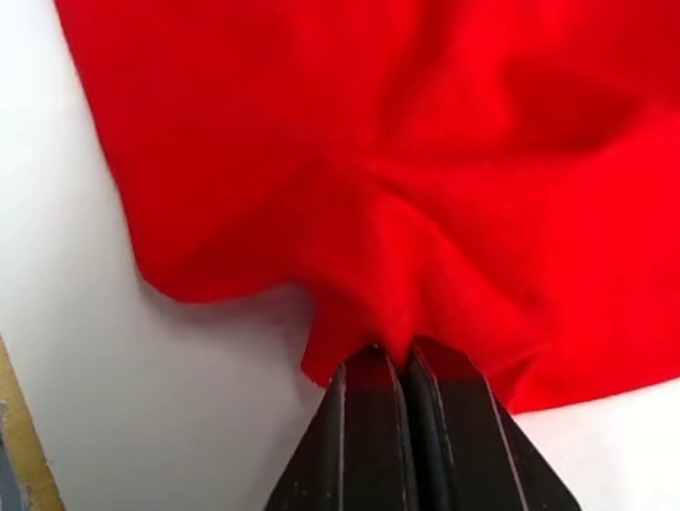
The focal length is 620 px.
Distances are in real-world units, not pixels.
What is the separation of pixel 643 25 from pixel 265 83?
0.082m

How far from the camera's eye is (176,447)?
0.102 meters

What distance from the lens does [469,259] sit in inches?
4.10

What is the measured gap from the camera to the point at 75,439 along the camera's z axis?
10.2 centimetres

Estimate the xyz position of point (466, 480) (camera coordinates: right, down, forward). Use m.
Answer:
(0.013, 0.023, 0.061)

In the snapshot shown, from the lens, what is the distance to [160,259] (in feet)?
0.365

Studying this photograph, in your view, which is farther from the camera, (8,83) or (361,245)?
(8,83)

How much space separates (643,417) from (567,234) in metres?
0.035

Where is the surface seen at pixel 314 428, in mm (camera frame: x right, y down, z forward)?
(-3, 20, 71)

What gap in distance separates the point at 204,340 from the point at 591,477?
2.81 inches

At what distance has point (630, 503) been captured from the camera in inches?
3.99

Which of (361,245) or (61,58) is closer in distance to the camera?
(361,245)

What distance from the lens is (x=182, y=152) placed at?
11.8 centimetres

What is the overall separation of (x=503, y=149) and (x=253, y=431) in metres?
0.069

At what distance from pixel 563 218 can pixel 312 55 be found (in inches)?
2.28

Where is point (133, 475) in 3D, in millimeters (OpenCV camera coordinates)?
(-34, 36, 100)

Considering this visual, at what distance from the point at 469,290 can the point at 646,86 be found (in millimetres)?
61

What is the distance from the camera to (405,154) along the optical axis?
0.113m

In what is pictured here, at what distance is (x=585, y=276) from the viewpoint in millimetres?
111

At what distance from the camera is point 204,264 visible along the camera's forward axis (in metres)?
0.109
